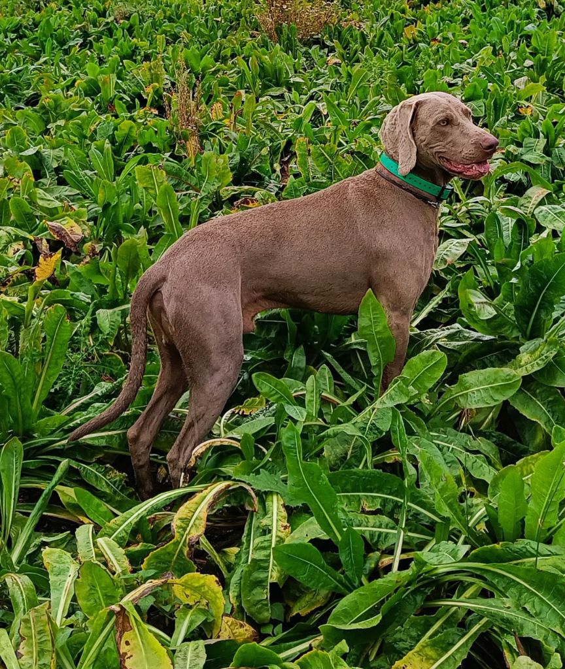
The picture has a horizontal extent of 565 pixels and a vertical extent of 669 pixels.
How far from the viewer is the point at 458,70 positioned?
24.0 ft

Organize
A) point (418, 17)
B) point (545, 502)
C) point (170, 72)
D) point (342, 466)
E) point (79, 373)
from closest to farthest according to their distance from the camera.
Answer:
point (545, 502) < point (342, 466) < point (79, 373) < point (170, 72) < point (418, 17)

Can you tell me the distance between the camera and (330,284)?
329 cm

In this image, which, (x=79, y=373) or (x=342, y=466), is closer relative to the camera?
(x=342, y=466)

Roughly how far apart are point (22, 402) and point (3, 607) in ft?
2.95

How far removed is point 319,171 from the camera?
506cm

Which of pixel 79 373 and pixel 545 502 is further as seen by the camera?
pixel 79 373

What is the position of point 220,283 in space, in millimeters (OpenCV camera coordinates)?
(-256, -208, 3029)

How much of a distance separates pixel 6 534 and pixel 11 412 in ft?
1.84

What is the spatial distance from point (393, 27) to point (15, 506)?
8.04m

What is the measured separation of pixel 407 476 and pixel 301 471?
454 millimetres

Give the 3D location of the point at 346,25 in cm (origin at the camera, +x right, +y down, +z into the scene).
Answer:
(83, -402, 959)

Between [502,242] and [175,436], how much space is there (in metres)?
1.96

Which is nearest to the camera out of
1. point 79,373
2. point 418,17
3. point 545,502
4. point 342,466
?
point 545,502

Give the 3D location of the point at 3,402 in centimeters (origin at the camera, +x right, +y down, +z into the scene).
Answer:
(-122, 30, 323)

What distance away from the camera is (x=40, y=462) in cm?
326

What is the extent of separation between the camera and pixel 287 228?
3244 millimetres

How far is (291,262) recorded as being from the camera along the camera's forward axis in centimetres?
320

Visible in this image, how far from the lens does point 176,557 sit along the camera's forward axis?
262cm

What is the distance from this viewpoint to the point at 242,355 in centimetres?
314

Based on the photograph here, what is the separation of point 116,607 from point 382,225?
1948 mm

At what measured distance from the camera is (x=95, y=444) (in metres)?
3.36
